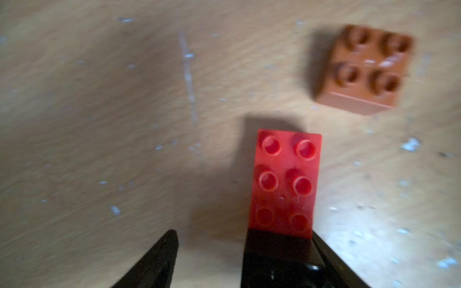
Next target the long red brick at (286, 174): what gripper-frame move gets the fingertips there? Right by 2cm, up by 4cm, forward by 0cm.
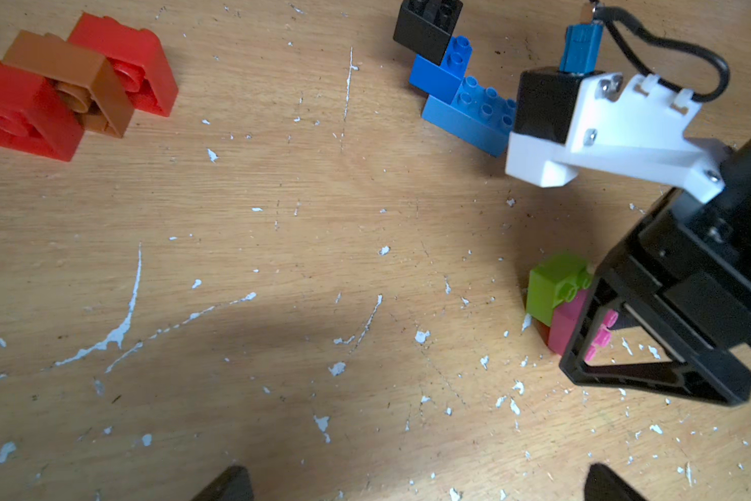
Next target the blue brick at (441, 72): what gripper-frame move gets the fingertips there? Right by 2cm, up by 10cm, forward by 18cm.
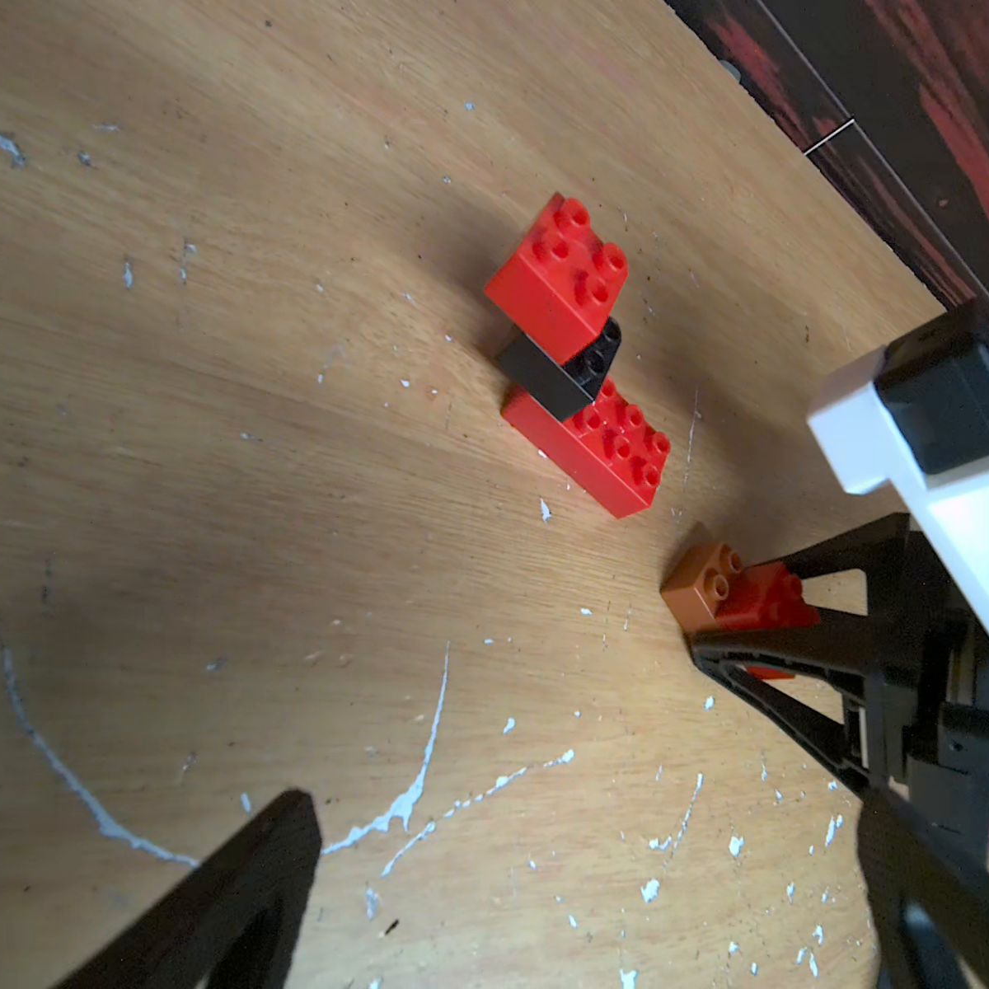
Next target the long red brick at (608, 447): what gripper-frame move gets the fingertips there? Right by 1cm, up by 1cm, forward by 13cm.
